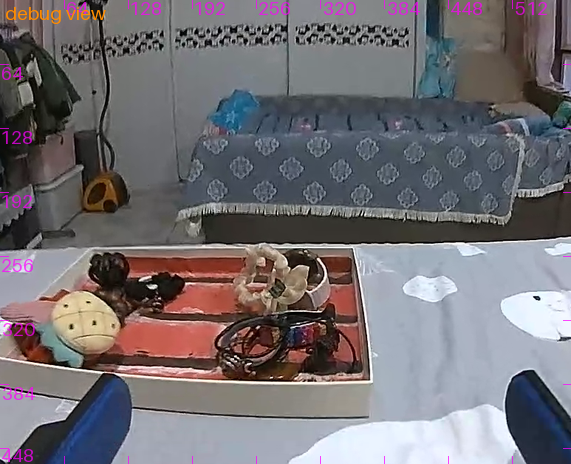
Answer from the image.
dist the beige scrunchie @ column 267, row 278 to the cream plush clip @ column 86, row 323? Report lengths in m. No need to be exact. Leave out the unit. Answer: 0.2
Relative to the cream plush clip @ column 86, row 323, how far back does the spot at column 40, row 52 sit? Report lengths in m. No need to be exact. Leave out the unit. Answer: 1.9
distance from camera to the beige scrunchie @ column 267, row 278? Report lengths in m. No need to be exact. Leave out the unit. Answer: 0.5
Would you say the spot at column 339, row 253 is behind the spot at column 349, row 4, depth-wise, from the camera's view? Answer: no
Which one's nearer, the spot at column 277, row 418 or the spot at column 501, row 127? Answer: spot at column 277, row 418
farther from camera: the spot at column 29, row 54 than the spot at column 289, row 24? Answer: no
